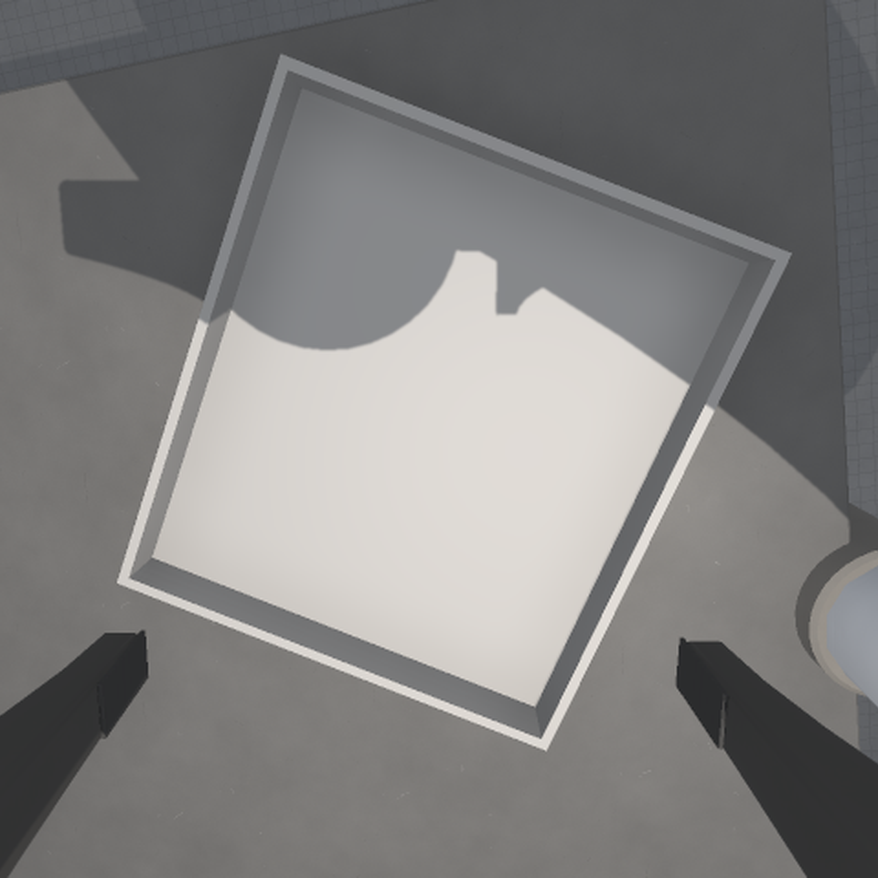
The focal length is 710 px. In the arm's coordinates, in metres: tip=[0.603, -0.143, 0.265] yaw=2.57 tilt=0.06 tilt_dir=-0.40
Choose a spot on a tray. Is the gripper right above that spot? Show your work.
Tray: pixel (436, 403)
Where the gripper would land: (441, 410)
Offset right in the picture ≈ -0.003 m
Offset up in the picture ≈ 0.004 m
Picture right, in the arm's axes = (cos(yaw), sin(yaw)) = (cos(2.57), sin(2.57)) = (-0.841, 0.541)
Picture up, in the arm's axes = (-sin(yaw), cos(yaw)) = (-0.541, -0.841)
Move = offset right * picture right + offset up * picture up = -0.003 * (-0.841, 0.541) + 0.004 * (-0.541, -0.841) = (0.000, -0.005) m
New position = tip + move = (0.603, -0.143) + (0.000, -0.005) = (0.603, -0.148) m
Length of the move = sqrt(0.000^2 + (-0.005)^2) = 0.005 m
Lined up (within 0.02 m)? 0.005 < 0.02, so yes
